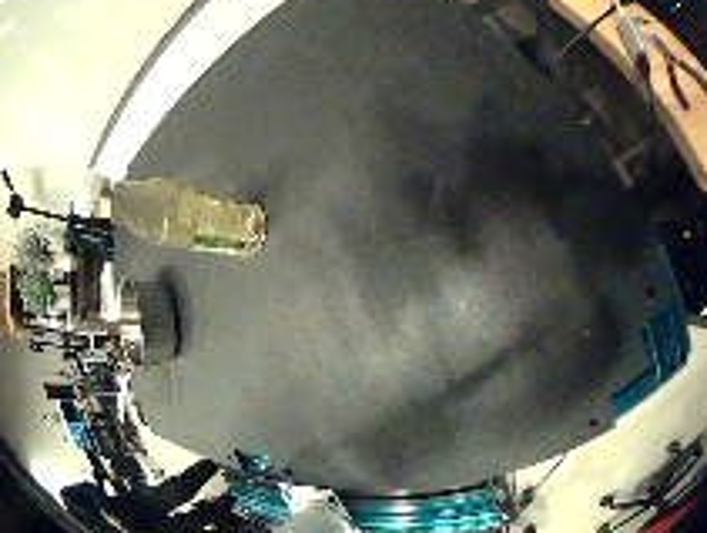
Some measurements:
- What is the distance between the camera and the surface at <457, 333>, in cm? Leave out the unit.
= 22.6
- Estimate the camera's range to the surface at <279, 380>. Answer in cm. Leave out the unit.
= 31.7
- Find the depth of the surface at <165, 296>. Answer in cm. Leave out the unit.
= 42.9
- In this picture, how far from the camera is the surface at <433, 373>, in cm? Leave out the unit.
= 23.5
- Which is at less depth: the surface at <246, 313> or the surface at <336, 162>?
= surface at <336, 162>
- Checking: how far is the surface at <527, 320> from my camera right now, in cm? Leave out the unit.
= 19.7
